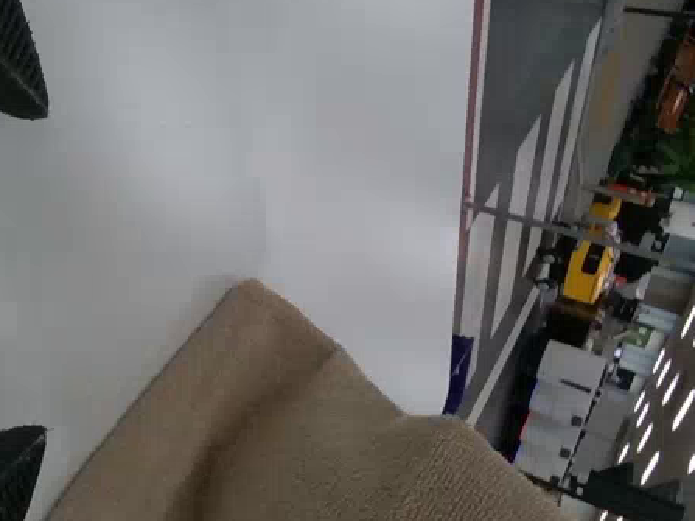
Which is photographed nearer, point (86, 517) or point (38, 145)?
point (38, 145)

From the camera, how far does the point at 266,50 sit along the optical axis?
323 mm

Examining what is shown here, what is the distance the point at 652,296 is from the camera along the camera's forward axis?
9519mm

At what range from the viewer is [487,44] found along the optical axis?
3307 millimetres

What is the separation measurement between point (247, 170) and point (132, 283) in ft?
0.314

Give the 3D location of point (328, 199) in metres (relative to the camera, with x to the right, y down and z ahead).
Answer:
(-0.014, -0.043, 0.436)

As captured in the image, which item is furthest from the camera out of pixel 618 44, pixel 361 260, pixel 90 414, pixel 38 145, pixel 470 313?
pixel 618 44

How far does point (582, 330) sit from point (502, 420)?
1857 millimetres

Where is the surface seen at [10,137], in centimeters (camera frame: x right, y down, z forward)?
(-11.9, -4.4, 20.6)

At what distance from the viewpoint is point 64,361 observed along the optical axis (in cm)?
26.0

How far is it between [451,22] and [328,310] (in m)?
0.265

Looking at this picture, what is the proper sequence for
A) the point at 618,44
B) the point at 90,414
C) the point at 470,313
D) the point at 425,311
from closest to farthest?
1. the point at 90,414
2. the point at 425,311
3. the point at 470,313
4. the point at 618,44

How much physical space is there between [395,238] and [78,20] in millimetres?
389

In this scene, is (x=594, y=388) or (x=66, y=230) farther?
(x=594, y=388)

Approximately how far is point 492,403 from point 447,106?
7.329 meters

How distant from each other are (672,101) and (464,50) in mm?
10941

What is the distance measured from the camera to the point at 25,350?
23.8 centimetres

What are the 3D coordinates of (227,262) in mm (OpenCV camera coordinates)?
(-70, 1, 351)

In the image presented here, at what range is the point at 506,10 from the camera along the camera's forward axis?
11.191 feet

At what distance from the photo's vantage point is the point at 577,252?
7191mm

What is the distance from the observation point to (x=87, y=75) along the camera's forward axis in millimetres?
228

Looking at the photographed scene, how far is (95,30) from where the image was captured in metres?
0.225

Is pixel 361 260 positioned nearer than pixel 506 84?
Yes
